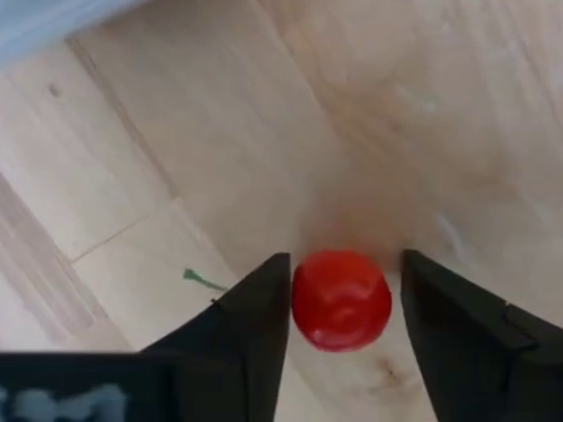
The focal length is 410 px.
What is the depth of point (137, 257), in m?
0.123
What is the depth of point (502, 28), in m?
0.089
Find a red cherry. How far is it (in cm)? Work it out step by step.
Position in the image: (341, 289)
Opposite edges: (341, 251), (341, 351)
Size in the image = 351 - 251 = 100 px
Physical size ≈ 2.3 cm
Depth = focal length * physical size / size in the image = 410 * 2.3 / 100 = 9.4 cm
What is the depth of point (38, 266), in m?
0.131
